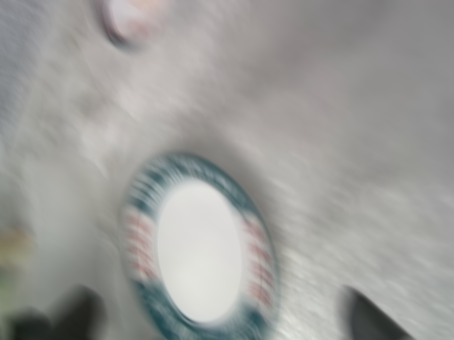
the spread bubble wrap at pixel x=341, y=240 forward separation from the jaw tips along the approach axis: 8 cm
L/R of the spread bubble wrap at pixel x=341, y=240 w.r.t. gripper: right
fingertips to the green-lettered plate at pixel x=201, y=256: 17 cm
